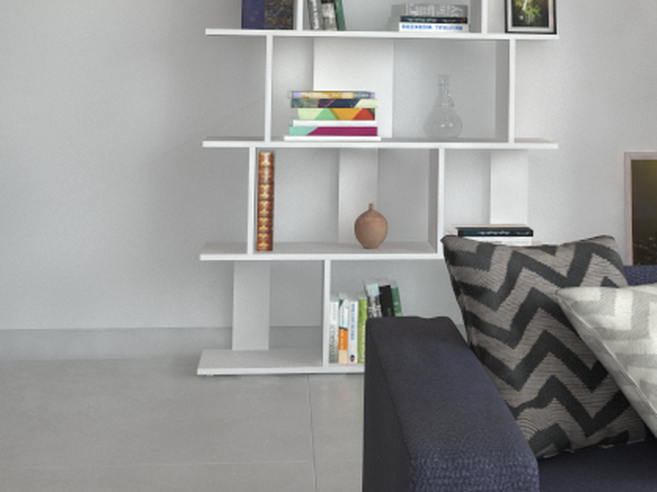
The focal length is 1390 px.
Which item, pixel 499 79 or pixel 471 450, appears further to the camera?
pixel 499 79

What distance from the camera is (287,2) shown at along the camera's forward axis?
4511 millimetres

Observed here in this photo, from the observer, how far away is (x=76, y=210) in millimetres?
4812

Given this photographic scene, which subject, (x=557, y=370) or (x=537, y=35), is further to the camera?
(x=537, y=35)

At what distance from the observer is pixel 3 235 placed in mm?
4816

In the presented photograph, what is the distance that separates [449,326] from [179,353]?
230 cm

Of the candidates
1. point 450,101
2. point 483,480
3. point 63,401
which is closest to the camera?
point 483,480

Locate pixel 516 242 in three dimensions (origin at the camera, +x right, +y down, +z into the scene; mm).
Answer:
(620, -10, 4611)

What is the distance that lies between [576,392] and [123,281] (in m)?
2.60

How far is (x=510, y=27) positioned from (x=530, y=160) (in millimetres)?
476

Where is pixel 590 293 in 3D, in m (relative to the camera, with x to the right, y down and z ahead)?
(0.46, 0.09, 2.47)

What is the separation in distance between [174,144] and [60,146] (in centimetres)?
38

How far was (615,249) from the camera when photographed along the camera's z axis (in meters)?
2.70

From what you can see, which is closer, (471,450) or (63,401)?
(471,450)

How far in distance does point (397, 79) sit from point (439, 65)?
156mm

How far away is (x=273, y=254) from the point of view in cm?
454

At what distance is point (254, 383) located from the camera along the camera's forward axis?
14.8 ft

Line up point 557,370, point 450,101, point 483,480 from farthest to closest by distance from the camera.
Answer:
point 450,101, point 557,370, point 483,480

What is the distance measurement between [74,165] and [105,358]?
65 centimetres

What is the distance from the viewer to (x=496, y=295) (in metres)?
2.51

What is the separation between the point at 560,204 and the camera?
486cm

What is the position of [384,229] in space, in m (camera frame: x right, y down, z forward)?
(0.19, -0.05, 4.64)

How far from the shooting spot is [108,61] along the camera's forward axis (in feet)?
15.6
